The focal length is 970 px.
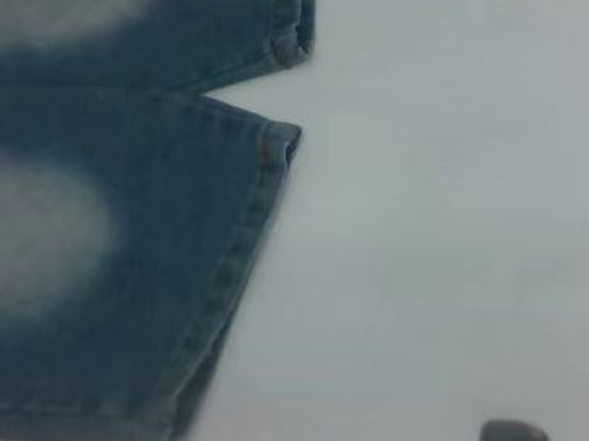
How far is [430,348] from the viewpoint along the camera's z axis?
442 millimetres

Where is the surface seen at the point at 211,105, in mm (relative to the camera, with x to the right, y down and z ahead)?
(-46, -64, 543)

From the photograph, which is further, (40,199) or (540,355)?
(40,199)

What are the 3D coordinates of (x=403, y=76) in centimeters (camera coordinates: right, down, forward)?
(5.9, -7.8, 52.8)

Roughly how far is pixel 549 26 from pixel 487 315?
0.577 ft

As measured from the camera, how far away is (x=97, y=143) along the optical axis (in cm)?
54.3

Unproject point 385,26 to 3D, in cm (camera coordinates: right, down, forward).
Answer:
(5.1, -10.9, 54.9)

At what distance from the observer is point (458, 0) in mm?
548

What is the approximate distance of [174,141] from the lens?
21.01 inches

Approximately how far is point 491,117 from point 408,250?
8.9 cm

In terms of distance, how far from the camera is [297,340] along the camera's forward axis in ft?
1.499

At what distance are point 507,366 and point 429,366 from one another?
0.035 metres

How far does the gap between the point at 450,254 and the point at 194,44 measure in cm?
20.5

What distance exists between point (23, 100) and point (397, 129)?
218 millimetres

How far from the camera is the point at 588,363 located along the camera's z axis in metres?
0.424

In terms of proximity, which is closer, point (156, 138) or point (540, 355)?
point (540, 355)

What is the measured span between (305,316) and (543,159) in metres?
0.142

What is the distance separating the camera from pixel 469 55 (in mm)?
527

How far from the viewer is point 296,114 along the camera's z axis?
1.738ft

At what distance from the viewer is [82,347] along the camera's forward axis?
475 mm
